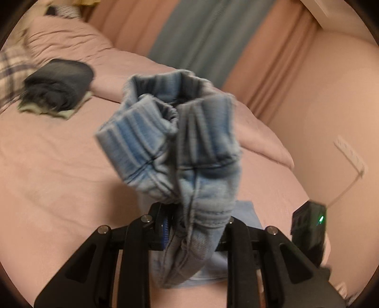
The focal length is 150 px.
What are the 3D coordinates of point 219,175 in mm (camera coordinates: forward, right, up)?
(70, 15, -10)

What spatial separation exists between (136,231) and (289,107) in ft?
5.810

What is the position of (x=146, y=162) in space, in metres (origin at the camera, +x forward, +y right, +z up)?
(0.081, -0.024, -0.004)

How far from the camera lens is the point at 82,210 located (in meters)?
0.166

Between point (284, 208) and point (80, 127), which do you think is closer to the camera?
point (80, 127)

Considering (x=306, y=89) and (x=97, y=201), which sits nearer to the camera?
(x=97, y=201)

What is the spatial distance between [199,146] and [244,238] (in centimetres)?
5.3

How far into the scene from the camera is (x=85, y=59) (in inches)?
19.14

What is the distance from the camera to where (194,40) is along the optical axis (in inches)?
36.45

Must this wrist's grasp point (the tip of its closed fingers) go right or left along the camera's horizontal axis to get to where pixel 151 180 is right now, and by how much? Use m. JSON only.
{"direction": "left", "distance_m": 0.021}

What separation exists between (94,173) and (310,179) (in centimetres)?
140.7

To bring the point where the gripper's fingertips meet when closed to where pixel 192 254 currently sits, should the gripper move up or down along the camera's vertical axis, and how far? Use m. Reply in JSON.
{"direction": "down", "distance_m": 0.024}

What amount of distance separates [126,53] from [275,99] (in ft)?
5.126

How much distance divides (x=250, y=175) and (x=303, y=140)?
106.9 cm

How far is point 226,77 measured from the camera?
1188 millimetres

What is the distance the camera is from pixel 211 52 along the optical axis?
1019 millimetres

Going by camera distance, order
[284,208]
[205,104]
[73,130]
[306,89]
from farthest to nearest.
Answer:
[306,89] → [284,208] → [73,130] → [205,104]

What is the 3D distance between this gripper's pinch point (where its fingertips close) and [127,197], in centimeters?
15.2

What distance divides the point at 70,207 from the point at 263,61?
68.56 inches

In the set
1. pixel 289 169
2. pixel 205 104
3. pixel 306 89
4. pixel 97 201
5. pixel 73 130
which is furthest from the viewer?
pixel 306 89

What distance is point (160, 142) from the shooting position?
0.268ft

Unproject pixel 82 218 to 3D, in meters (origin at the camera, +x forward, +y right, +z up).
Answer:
(0.158, -0.155, -0.093)

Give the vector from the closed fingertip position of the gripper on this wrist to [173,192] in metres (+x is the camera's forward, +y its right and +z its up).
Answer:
(-0.051, -0.008, 0.014)

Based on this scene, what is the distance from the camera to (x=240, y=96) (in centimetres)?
134.4

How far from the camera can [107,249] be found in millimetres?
55

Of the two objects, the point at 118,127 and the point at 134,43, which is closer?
the point at 118,127

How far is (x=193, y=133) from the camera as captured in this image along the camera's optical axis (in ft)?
0.229
